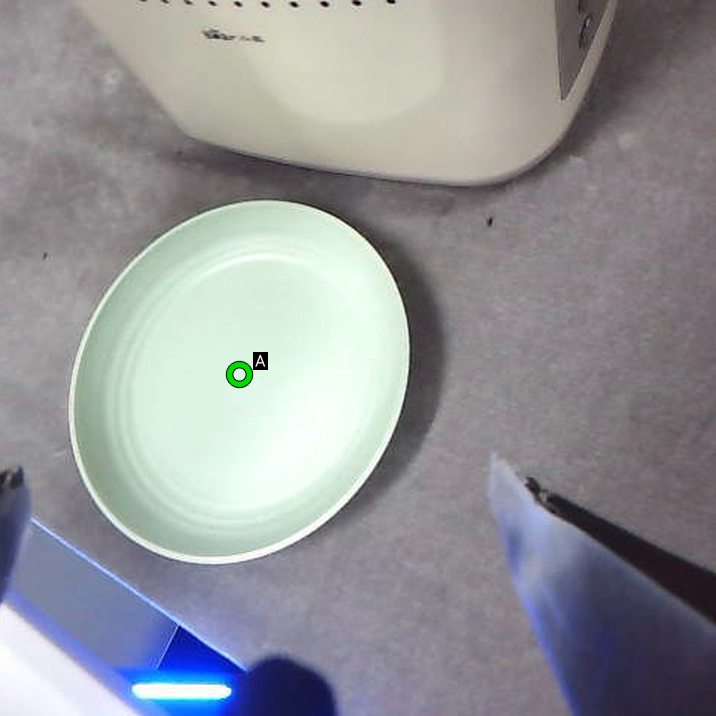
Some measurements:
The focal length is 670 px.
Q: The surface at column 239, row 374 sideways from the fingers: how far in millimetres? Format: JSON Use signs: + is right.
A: {"right_mm": -15}
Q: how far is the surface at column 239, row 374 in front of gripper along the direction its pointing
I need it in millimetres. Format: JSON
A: {"answer_mm": 226}
